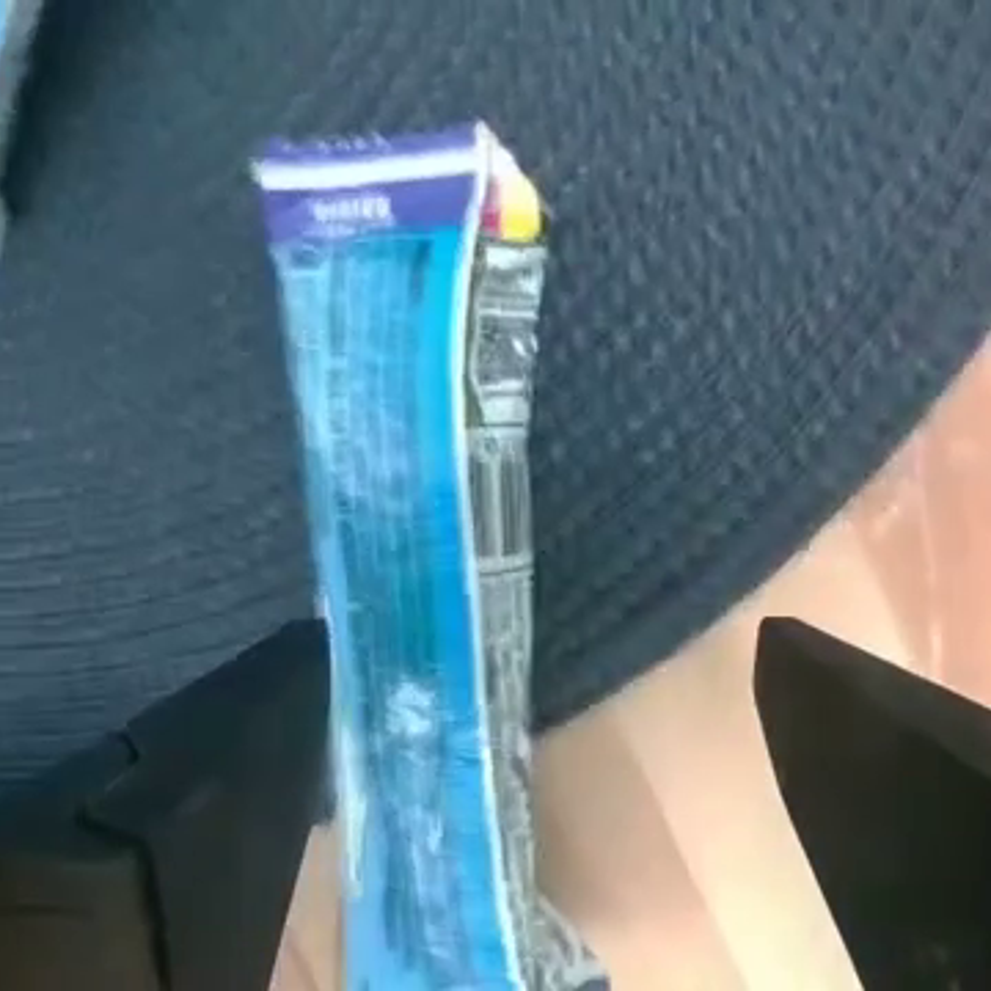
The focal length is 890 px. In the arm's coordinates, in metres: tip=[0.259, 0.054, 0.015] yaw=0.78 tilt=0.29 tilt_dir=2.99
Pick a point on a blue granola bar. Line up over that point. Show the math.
Blue granola bar: at (397, 562)
Where the gripper would land: (561, 598)
Offset right in the image ≈ -0.020 m
Offset up in the image ≈ 0.010 m
Image right, in the arm's axes = (cos(yaw), sin(yaw)) = (cos(0.78), sin(0.78)) = (0.711, 0.703)
Image up, in the arm's axes = (-sin(yaw), cos(yaw)) = (-0.703, 0.711)
Move = offset right × image right + offset up × image up = -0.020 × (0.711, 0.703) + 0.010 × (-0.703, 0.711) = (-0.021, -0.007) m
Goal = tip + move = (0.259, 0.054) + (-0.021, -0.007) = (0.238, 0.047) m
Length of the move = √((-0.021)² + (-0.007)²) = 0.022 m
Lined up before moving (within 0.02 m)? 0.022 ≥ 0.02, so no
